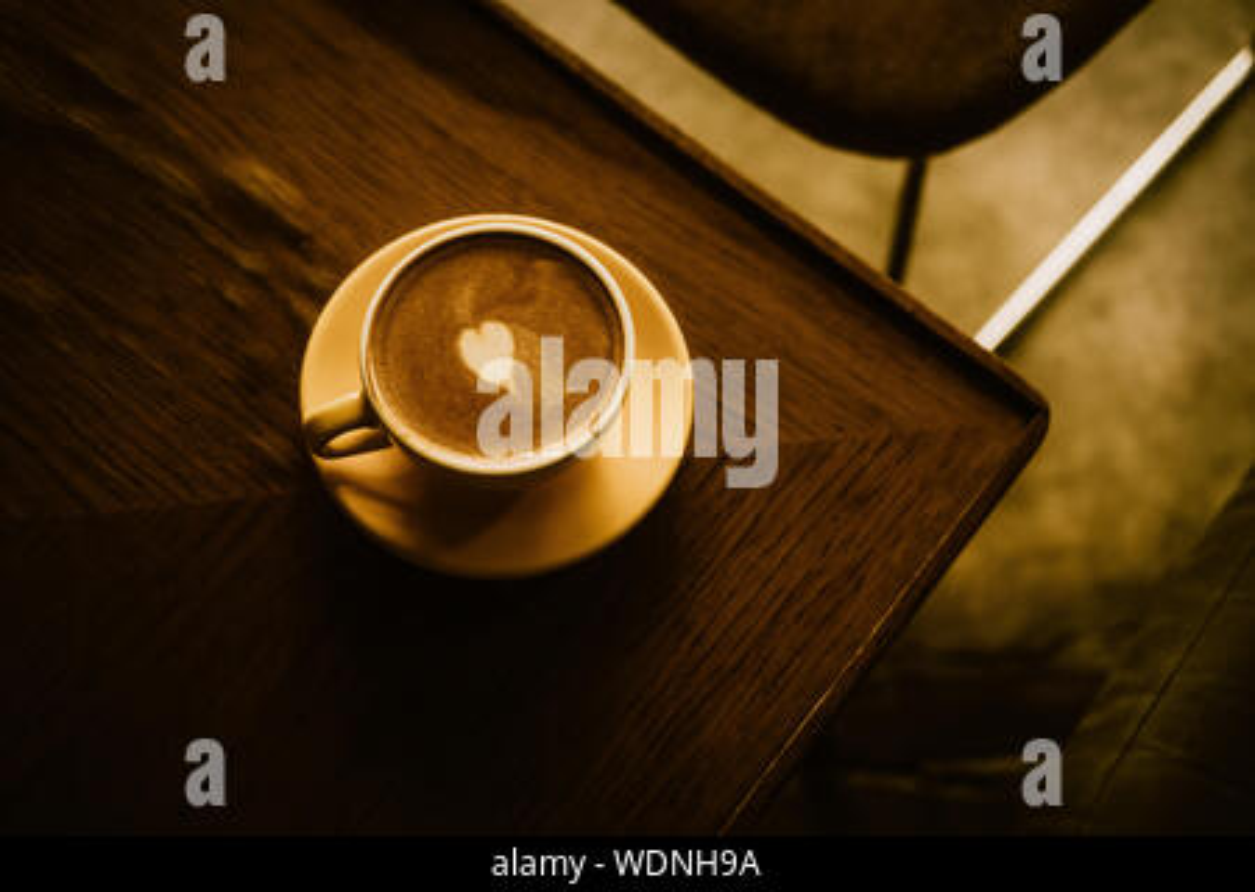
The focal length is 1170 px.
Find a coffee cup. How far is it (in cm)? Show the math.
Position in the image: (486, 355)
Endpoints: (308, 439), (620, 294)
Span in pixels = √((620 − 308)² + (439 − 294)²) = 344 px
True span ≈ 12.2 cm
Depth = focal length × true span / span in pixels = 1170 × 12.2 / 344 = 41.5 cm
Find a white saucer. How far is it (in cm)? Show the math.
Position in the image: (478, 508)
Endpoints: (302, 416), (673, 475)
Span in pixels = √((673 − 302)² + (475 − 416)²) = 376 px
True span ≈ 13.6 cm
Depth = focal length × true span / span in pixels = 1170 × 13.6 / 376 = 42.3 cm
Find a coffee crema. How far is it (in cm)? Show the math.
Position in the image: (486, 327)
Endpoints: (375, 383), (598, 280)
Span in pixels = √((598 − 375)² + (383 − 280)²) = 246 px
True span ≈ 8.8 cm
Depth = focal length × true span / span in pixels = 1170 × 8.8 / 246 = 41.9 cm
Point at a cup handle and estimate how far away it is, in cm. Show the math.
Position in the image: (341, 425)
Endpoints: (305, 430), (377, 422)
Span in pixels = √((377 − 305)² + (430 − 422)²) = 72 px
True span ≈ 2.5 cm
Depth = focal length × true span / span in pixels = 1170 × 2.5 / 72 = 40.6 cm
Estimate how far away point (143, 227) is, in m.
0.464
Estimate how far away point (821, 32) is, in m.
0.632
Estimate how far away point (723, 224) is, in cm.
47.4
